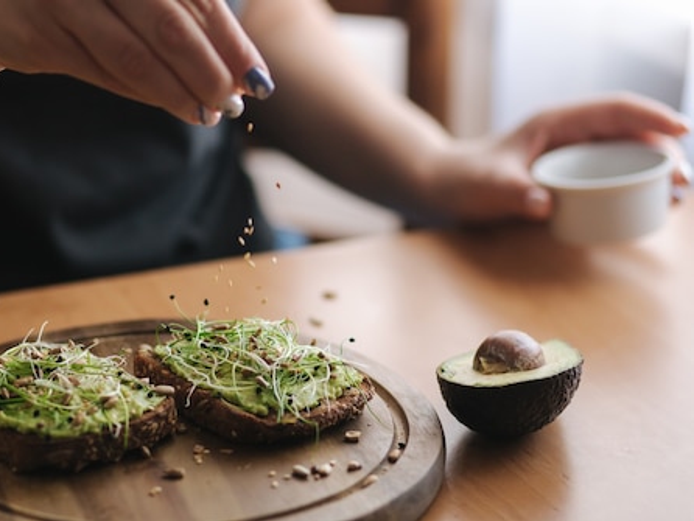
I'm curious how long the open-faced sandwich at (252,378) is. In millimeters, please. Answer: 119
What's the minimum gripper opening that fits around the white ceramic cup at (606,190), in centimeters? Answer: 9
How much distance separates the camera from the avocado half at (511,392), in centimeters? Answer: 88
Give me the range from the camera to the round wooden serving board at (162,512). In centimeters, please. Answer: 81
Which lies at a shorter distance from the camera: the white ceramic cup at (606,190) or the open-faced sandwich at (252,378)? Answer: open-faced sandwich
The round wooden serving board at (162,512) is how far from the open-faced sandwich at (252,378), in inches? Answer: 4
